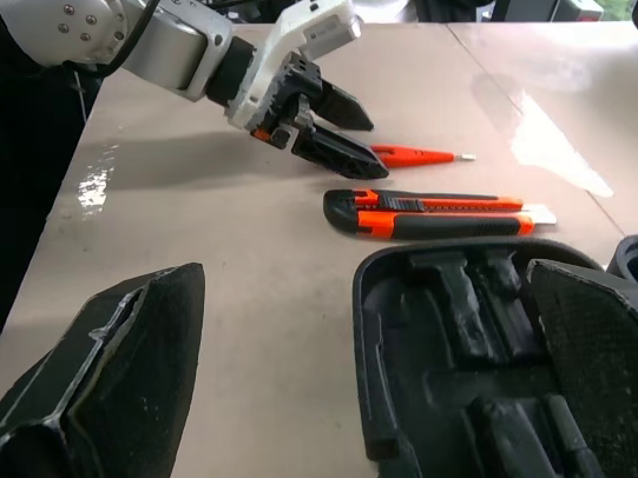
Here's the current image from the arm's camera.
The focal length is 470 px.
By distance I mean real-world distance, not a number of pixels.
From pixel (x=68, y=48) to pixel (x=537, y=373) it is 322 millimetres.
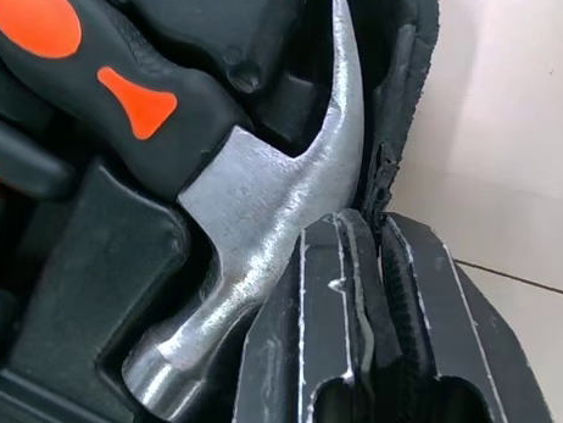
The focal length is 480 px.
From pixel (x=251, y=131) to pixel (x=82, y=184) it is 43 millimetres.
